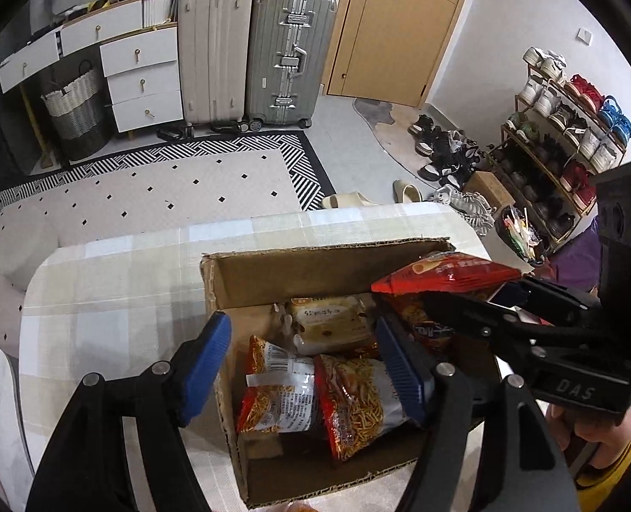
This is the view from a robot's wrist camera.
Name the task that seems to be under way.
Packing or unpacking snack packets
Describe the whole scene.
An open cardboard box holding several snack packets sits on a checked tablecloth, with black gripper arms with blue tips reaching in around it. Behind the table are white drawers, two upright suitcases and a patterned rug. On the right, a rack full of shoes stands against a white wall, with more shoes on the floor.
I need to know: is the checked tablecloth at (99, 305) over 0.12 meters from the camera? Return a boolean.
True
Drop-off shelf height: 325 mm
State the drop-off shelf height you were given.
325 mm
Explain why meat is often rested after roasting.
Resting lets the juices settle and thicken slightly, so less runs out when the meat is carved.
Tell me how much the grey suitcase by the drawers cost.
The photo can't tell me what the suitcase cost.
